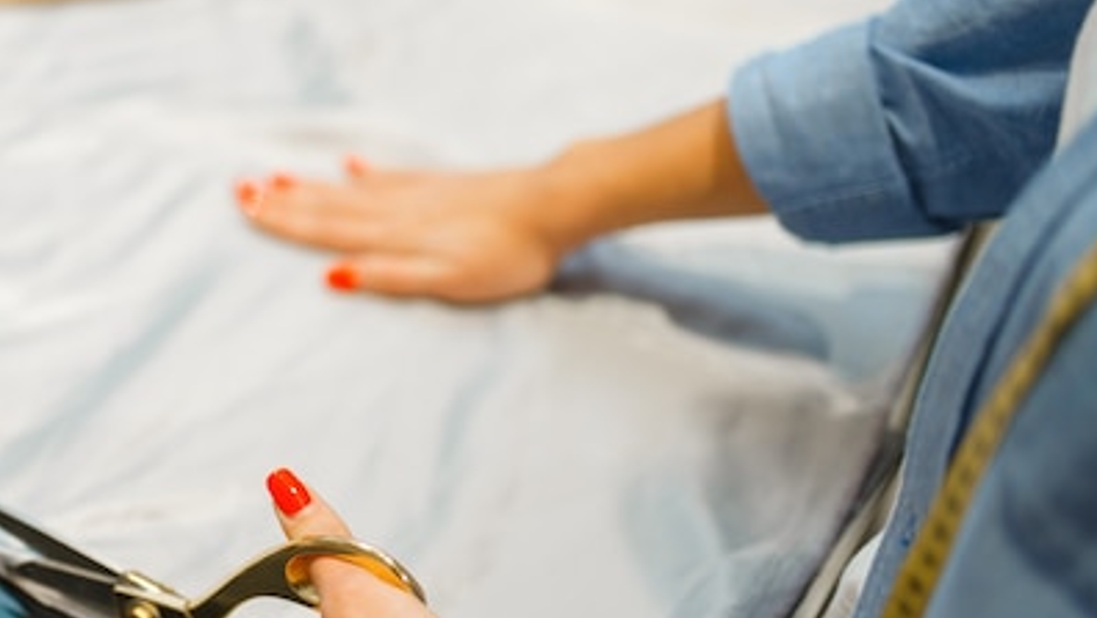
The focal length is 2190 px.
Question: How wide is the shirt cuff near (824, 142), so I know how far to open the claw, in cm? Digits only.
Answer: 6.9

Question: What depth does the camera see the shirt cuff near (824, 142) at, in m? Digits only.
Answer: 1.016

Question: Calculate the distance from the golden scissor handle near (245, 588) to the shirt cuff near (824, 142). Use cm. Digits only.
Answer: 35.5

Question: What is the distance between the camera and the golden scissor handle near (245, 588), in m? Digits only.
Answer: 0.886

